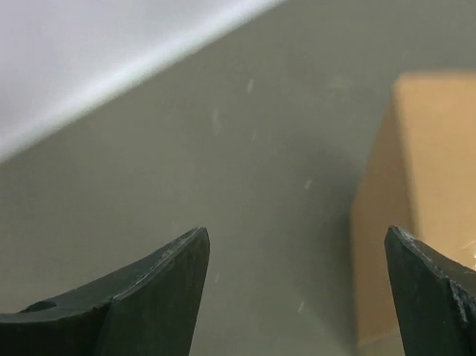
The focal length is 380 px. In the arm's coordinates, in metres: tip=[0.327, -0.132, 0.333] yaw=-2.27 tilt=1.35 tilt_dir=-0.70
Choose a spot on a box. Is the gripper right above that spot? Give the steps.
Box: at (440, 180)
Spot straight below the gripper: (301, 332)
Error right in the image ≈ 0.083 m
Error up in the image ≈ 0.054 m
Image right, in the arm's axes = (cos(yaw), sin(yaw)) = (cos(-2.27), sin(-2.27)) = (-0.644, -0.765)
Image up, in the arm's axes = (-sin(yaw), cos(yaw)) = (0.765, -0.644)
Move = error right · image right + error up · image up = 0.083 · (-0.644, -0.765) + 0.054 · (0.765, -0.644) = (-0.012, -0.098) m
Goal = tip + move = (0.327, -0.132) + (-0.012, -0.098) = (0.315, -0.230) m
Length of the move = √((-0.012)² + (-0.098)²) = 0.099 m
Lined up (within 0.02 m)? 0.099 ≥ 0.02, so no
